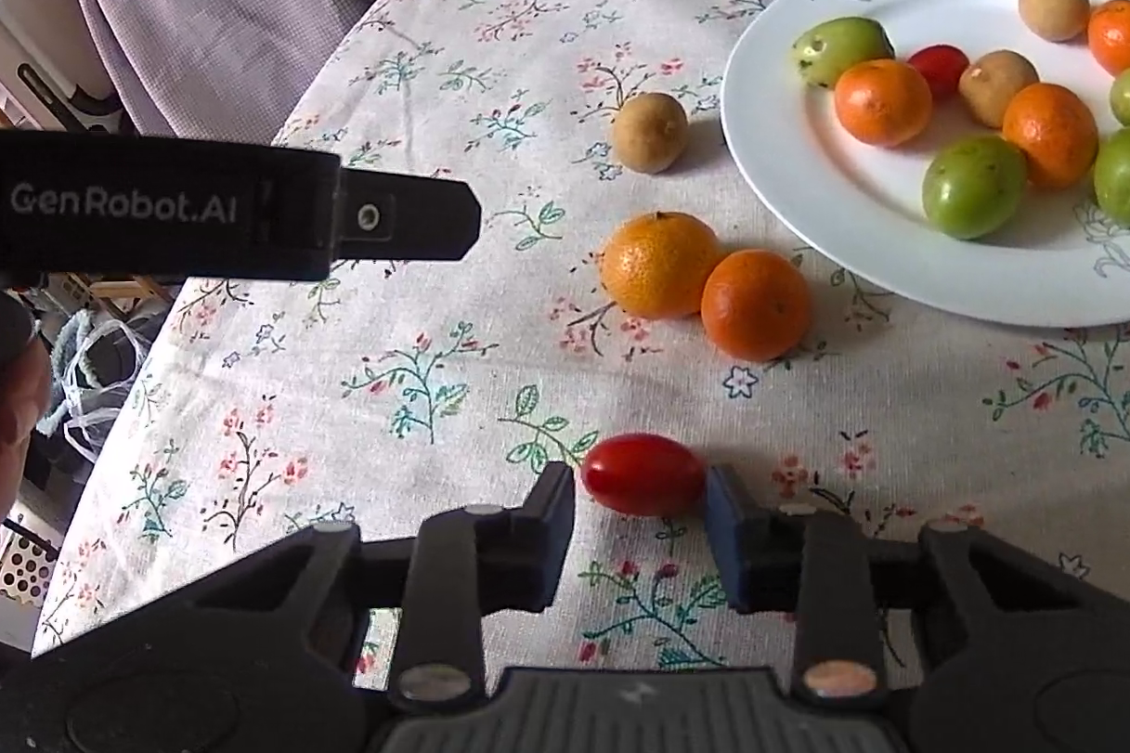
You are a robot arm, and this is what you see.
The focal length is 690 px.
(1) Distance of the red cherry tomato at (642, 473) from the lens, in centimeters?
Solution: 15.9 cm
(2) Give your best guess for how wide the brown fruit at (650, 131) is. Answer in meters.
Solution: 0.028 m
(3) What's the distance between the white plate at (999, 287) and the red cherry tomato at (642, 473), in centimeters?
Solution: 10.8 cm
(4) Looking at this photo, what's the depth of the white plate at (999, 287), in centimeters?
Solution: 17.0 cm
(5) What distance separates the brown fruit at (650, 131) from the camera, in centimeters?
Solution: 23.1 cm
